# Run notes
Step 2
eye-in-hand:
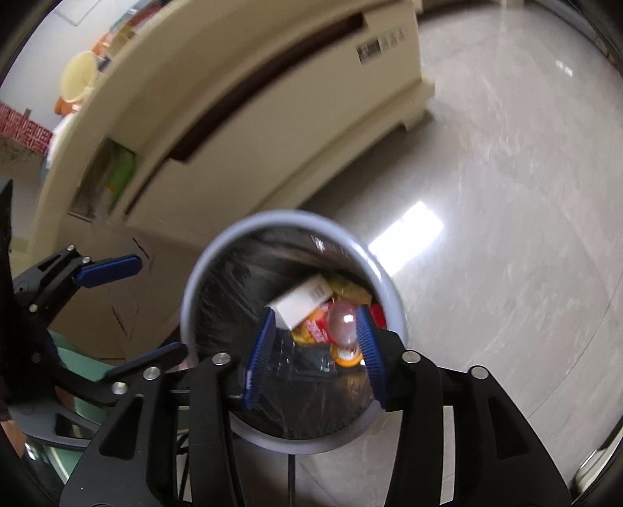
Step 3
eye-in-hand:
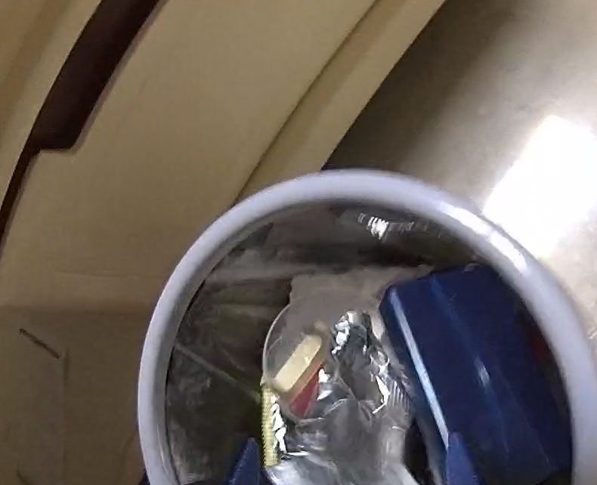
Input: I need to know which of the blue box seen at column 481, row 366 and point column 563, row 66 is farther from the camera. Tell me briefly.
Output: Point column 563, row 66 is further away.
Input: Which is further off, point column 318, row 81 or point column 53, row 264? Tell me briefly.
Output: Point column 318, row 81 is further.
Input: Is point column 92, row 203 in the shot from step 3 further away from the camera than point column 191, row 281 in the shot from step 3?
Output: yes
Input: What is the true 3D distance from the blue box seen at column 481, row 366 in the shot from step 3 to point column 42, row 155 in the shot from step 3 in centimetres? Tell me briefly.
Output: Looks like 27.7 centimeters.
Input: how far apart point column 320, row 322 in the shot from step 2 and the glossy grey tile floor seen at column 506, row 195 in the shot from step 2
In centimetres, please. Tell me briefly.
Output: Somewhere around 42.5 centimeters.
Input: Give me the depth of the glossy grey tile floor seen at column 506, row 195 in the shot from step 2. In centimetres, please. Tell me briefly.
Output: Its depth is about 34.8 centimeters.
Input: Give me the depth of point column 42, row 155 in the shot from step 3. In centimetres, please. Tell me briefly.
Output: Approximately 26.3 centimeters.
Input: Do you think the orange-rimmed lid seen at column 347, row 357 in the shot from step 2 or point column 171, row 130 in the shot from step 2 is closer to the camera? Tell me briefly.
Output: Point column 171, row 130 in the shot from step 2 is closest.
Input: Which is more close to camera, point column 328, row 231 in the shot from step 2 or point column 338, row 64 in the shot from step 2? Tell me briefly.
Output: Point column 328, row 231 in the shot from step 2 sits closer.
